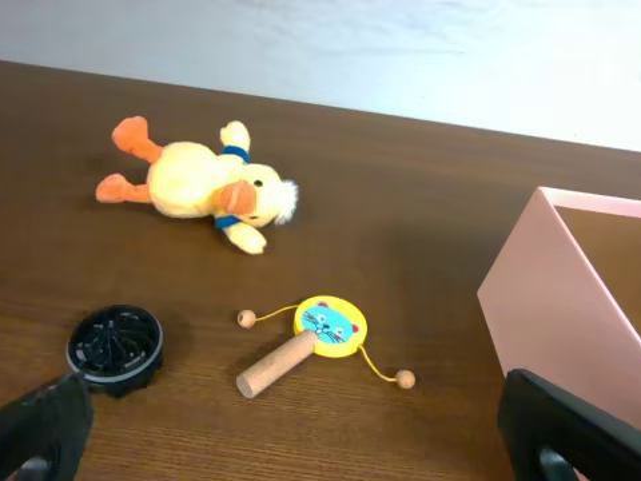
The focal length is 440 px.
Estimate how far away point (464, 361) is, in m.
0.292
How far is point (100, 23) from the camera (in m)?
0.552
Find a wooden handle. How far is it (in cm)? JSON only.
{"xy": [279, 361], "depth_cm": 25.7}
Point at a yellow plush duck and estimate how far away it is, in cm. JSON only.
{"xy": [203, 185], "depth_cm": 33.7}
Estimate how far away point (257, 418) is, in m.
0.243
